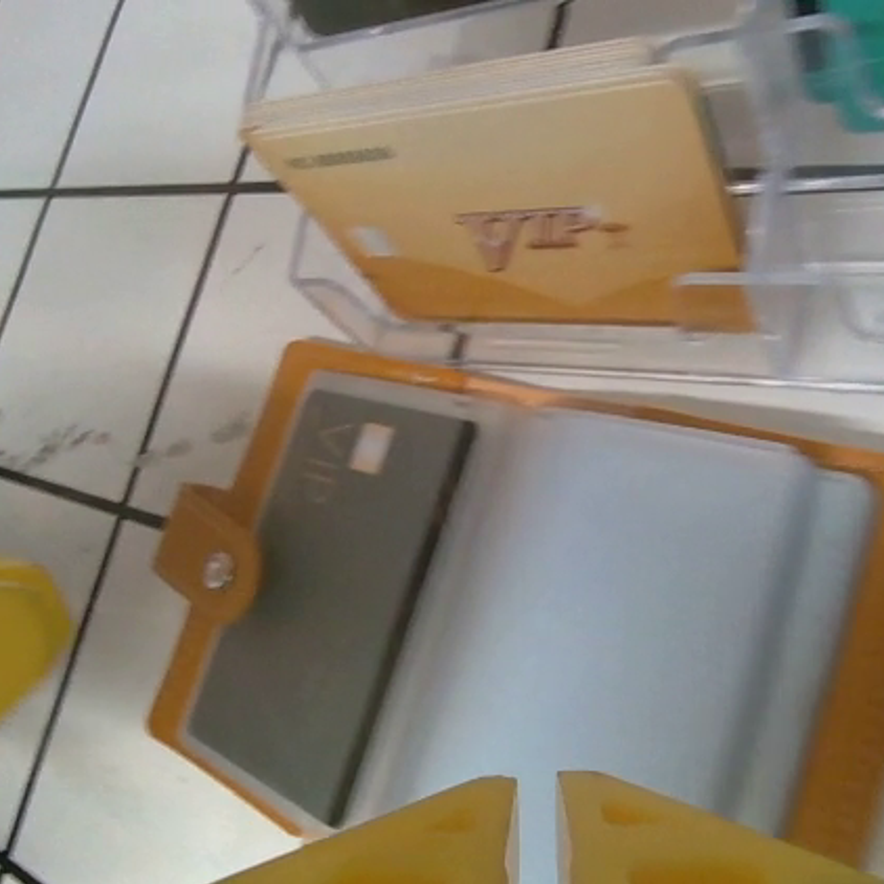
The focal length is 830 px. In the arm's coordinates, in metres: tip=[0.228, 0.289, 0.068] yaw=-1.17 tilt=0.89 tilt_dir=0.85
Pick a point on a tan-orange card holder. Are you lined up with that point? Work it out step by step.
Tan-orange card holder: pixel (212, 524)
Where the gripper would land if it went straight down: (697, 802)
Gap right in the image ≈ -0.102 m
Gap up in the image ≈ 0.062 m
Image right, in the arm's axes = (cos(yaw), sin(yaw)) = (cos(-1.17), sin(-1.17)) = (0.390, -0.921)
Image up, in the arm's axes = (-sin(yaw), cos(yaw)) = (0.921, 0.390)
Move = gap right × image right + gap up × image up = -0.102 × (0.390, -0.921) + 0.062 × (0.921, 0.390) = (0.017, 0.118) m
Target = tip + move = (0.228, 0.289) + (0.017, 0.118) = (0.245, 0.407) m
Length of the move = √(0.017² + 0.118²) = 0.119 m
Lined up (within 0.02 m)? 0.119 ≥ 0.02, so no
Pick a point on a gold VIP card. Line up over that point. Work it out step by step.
Gold VIP card: pixel (551, 197)
Where the gripper would land if it went straight down: (697, 802)
Gap right in the image ≈ -0.004 m
Gap up in the image ≈ 0.098 m
Image right, in the arm's axes = (cos(yaw), sin(yaw)) = (cos(-1.17), sin(-1.17)) = (0.390, -0.921)
Image up, in the arm's axes = (-sin(yaw), cos(yaw)) = (0.921, 0.390)
Move = gap right × image right + gap up × image up = -0.004 × (0.390, -0.921) + 0.098 × (0.921, 0.390) = (0.089, 0.042) m
Target = tip + move = (0.228, 0.289) + (0.089, 0.042) = (0.317, 0.331) m
Length of the move = √(0.089² + 0.042²) = 0.098 m
Already lined up (within 0.02 m)? 0.098 ≥ 0.02, so no
